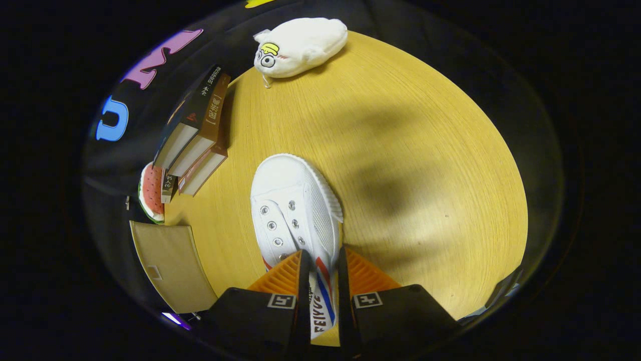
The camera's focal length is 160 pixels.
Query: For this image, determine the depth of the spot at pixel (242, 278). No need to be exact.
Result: Looks like 213 millimeters.
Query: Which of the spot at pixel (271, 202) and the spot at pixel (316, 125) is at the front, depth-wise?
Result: The spot at pixel (271, 202) sits closer.
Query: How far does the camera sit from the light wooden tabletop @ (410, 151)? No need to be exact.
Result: Maybe 141 millimeters.
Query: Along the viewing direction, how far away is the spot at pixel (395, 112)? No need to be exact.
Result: It's 151 millimeters away.
